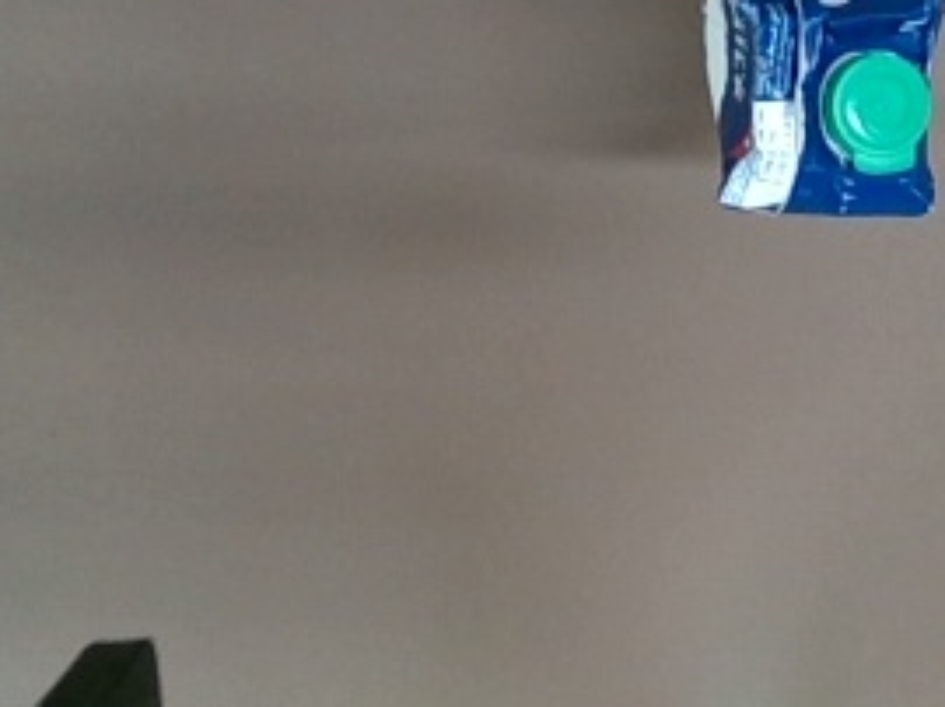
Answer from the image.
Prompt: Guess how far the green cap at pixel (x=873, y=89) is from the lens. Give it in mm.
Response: 397

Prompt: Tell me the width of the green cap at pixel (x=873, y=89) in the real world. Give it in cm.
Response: 3

